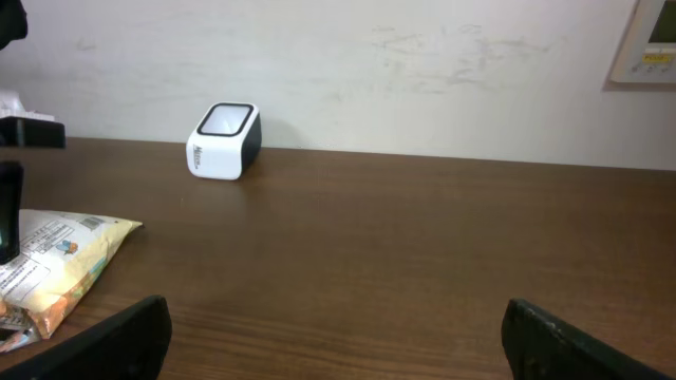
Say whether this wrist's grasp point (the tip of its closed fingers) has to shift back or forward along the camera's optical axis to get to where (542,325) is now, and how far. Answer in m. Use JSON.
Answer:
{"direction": "back", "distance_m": 0.017}

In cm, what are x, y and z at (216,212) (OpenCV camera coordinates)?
(-15.8, 3.2, 45.6)

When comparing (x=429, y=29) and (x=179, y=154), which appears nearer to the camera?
(x=429, y=29)

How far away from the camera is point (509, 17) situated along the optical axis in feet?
1.637

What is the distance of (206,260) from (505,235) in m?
0.350

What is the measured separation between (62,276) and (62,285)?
10 mm

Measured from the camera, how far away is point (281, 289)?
335 millimetres

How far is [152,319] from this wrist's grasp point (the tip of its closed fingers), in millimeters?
47

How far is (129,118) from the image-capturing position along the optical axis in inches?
26.29

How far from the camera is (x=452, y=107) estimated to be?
0.573 metres

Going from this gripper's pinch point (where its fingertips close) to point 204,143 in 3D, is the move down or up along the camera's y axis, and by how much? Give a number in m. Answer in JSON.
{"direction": "up", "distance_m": 0.104}

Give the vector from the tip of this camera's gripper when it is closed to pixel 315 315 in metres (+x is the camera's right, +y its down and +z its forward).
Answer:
(-0.017, 0.079, 0.213)

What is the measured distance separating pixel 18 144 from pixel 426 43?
513mm

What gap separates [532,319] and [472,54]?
536 millimetres

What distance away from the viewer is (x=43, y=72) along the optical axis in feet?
2.120

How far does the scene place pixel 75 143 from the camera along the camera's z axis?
671 mm

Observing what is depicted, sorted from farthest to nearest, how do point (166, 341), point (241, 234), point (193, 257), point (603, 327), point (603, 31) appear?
point (603, 31), point (241, 234), point (193, 257), point (603, 327), point (166, 341)

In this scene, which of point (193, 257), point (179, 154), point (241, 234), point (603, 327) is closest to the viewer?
point (603, 327)

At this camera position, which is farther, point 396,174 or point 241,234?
point 396,174

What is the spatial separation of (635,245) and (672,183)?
0.238 metres

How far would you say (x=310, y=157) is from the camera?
0.614 metres

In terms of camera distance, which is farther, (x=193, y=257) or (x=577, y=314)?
(x=193, y=257)

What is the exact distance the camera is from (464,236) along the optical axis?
0.411 m

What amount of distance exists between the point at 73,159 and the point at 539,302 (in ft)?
2.397

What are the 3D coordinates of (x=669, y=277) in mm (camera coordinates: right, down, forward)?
(348, 92, 354)

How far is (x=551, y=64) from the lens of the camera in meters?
0.522

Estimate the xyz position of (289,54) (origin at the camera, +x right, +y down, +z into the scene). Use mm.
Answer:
(-75, -224, 569)
